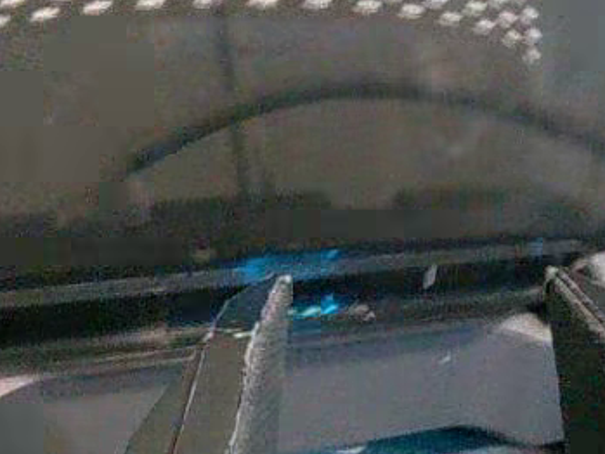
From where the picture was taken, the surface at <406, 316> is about 370 millimetres away.
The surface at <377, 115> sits 348 millimetres from the camera.
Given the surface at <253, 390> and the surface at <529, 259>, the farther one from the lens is the surface at <529, 259>.
